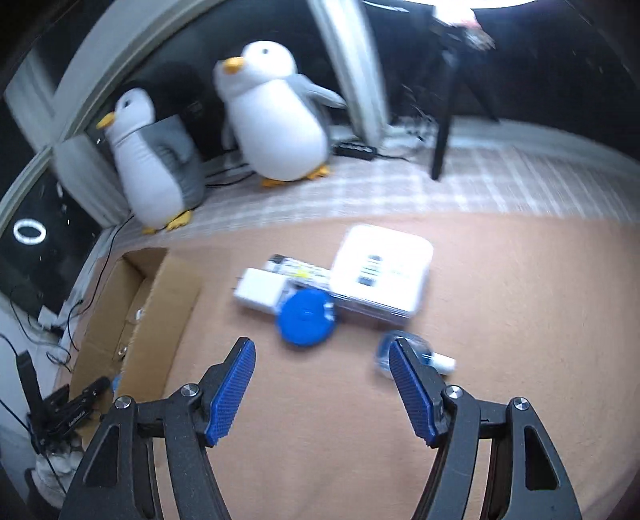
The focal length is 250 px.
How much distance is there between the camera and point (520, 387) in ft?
0.410

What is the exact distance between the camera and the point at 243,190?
373mm

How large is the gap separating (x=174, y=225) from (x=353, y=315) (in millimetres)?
367

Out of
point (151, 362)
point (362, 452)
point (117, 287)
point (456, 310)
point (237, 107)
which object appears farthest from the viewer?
point (117, 287)

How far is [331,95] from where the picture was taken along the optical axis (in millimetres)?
235

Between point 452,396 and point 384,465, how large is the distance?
111mm

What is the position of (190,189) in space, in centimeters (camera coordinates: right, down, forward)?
(-22.6, -15.2, 36.3)

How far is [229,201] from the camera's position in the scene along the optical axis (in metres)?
0.368

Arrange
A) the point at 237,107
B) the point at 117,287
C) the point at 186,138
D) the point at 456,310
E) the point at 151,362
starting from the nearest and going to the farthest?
the point at 456,310 → the point at 151,362 → the point at 237,107 → the point at 117,287 → the point at 186,138

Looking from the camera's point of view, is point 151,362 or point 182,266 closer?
point 151,362

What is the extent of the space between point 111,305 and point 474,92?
2.111ft

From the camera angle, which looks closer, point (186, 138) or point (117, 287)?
point (117, 287)

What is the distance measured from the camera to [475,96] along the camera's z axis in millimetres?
248

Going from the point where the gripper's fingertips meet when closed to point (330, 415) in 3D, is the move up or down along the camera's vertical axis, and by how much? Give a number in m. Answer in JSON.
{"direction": "down", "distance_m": 0.066}

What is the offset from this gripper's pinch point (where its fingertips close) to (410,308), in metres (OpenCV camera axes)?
(0.062, -0.015, 0.036)

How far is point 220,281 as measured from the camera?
27.1 cm

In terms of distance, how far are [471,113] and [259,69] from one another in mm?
325

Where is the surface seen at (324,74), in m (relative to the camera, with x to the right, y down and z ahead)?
(0.004, -0.304, 0.277)

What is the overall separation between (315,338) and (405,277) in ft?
0.269

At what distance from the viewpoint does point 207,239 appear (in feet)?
1.073

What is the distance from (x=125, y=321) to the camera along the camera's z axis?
29.3cm

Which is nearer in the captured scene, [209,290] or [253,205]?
[209,290]

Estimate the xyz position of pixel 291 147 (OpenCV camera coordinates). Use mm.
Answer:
(-38, -161, 274)

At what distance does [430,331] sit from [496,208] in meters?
0.161

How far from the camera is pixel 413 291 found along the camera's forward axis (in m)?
0.171

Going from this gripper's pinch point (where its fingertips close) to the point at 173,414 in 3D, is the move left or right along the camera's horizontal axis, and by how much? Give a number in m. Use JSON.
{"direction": "left", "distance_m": 0.047}

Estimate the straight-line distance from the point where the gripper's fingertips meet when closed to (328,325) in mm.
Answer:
59
